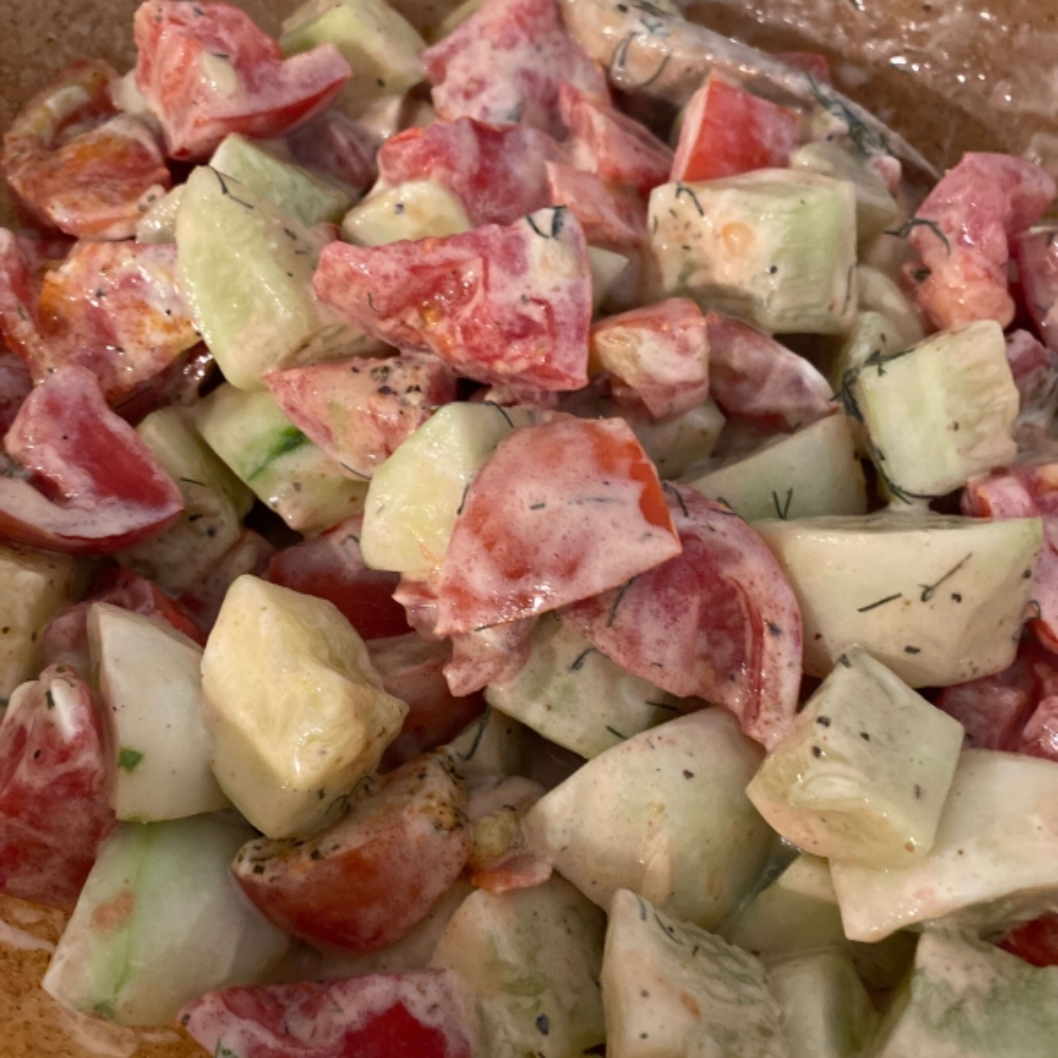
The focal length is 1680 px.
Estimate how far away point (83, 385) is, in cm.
20.8
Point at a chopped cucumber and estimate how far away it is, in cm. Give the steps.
Location: (908, 589)
Edge pixels: (785, 572), (1025, 603)
Size in the image = √((1025 - 785)² + (603 - 572)²) = 242 px
Actual size ≈ 2.7 cm
Depth = focal length · actual size / size in the image = 1680 · 2.7 / 242 = 18.7 cm
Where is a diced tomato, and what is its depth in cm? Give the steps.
Location: (475, 298)
Edge pixels: (312, 281), (588, 309)
Size in the image = √((588 - 312)² + (309 - 281)²) = 277 px
Actual size ≈ 3.3 cm
Depth = focal length · actual size / size in the image = 1680 · 3.3 / 277 = 20.0 cm
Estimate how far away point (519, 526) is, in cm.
18.2
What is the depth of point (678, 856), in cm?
18.6
